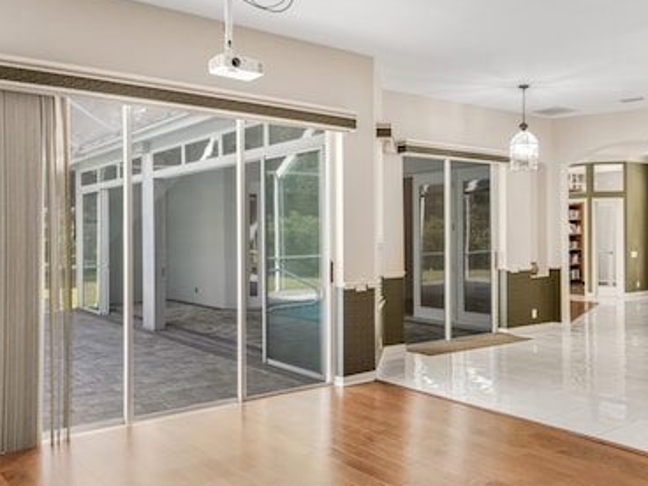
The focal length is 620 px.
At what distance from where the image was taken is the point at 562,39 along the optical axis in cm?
539

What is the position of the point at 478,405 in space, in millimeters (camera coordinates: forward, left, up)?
(4928, -1263, -1331)

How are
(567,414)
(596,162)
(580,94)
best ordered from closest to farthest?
(567,414) < (580,94) < (596,162)

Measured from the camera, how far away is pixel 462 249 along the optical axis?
344 inches

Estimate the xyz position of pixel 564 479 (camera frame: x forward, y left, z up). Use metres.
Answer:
(3.37, -1.37, -1.35)

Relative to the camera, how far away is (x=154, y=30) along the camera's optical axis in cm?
482

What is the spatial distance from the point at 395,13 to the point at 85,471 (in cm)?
386

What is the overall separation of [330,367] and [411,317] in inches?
147

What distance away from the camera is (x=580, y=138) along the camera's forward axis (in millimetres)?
8776

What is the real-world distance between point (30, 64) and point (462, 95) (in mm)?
5033

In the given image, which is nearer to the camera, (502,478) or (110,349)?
(502,478)

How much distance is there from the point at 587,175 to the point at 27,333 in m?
11.5

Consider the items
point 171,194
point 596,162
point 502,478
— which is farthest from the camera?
point 596,162

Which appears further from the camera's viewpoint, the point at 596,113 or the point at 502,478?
the point at 596,113

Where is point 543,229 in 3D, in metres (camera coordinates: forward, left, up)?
(8.92, -3.27, 0.20)

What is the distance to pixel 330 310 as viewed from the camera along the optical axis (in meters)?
5.89

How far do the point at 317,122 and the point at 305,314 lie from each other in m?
1.84

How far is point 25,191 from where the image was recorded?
168 inches

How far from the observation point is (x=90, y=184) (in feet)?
15.6

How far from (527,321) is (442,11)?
5.28m

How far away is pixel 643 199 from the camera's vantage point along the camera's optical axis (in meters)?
12.6

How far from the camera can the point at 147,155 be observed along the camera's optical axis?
5334 millimetres

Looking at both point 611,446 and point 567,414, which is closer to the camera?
point 611,446
